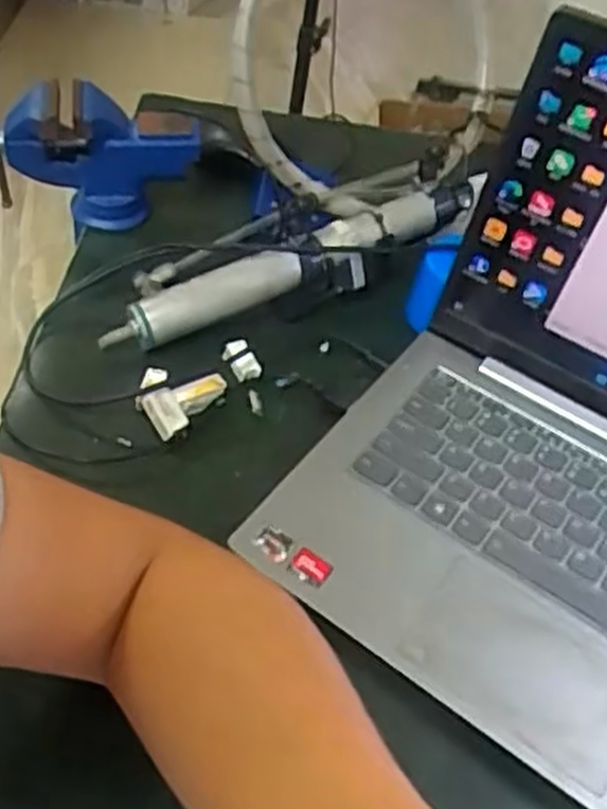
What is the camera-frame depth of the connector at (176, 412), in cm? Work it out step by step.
Opposite edges: (150, 423), (221, 374)
Real size parallel to the image plane ≈ 5.2 cm
Size in pixels = sqrt((221 - 150)^2 + (423 - 374)^2) = 86 px
Focal length ≈ 850 px
Distance from the camera = focal length * real size / size in pixels = 850 * 5.2 / 86 = 51.4 cm
